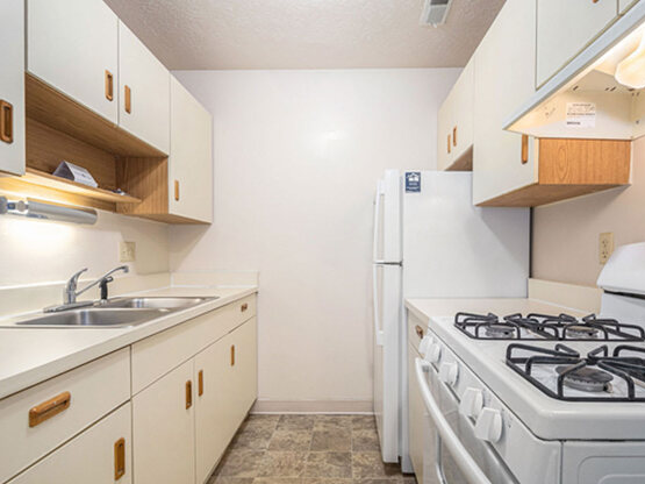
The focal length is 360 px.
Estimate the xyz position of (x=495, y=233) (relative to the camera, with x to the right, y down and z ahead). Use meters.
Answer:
(0.91, -0.05, 1.84)

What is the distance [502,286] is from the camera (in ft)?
6.03

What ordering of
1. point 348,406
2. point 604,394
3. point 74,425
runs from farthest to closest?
point 348,406 > point 74,425 > point 604,394

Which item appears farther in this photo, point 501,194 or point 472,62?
point 472,62

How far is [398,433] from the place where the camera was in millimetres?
1833

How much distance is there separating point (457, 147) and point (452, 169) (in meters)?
0.26

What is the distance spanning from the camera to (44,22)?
1.13m

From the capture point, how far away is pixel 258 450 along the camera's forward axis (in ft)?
6.77

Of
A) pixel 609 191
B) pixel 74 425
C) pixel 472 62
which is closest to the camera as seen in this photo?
pixel 74 425

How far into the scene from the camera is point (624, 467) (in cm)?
49

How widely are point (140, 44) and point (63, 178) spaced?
76 cm

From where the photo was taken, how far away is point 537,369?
695 millimetres

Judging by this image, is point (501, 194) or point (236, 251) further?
point (236, 251)

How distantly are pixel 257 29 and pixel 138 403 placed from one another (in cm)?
202

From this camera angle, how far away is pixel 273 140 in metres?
2.59

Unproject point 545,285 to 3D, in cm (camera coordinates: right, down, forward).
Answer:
(107, 21, 168)

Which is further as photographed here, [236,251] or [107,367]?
[236,251]

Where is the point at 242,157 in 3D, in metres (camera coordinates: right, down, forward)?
(-0.58, -0.61, 2.60)

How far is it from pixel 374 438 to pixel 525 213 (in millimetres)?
1587

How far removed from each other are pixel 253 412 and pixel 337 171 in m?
1.82

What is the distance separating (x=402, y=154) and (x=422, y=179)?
759 millimetres

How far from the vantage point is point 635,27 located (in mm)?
611

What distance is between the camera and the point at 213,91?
2.62 metres
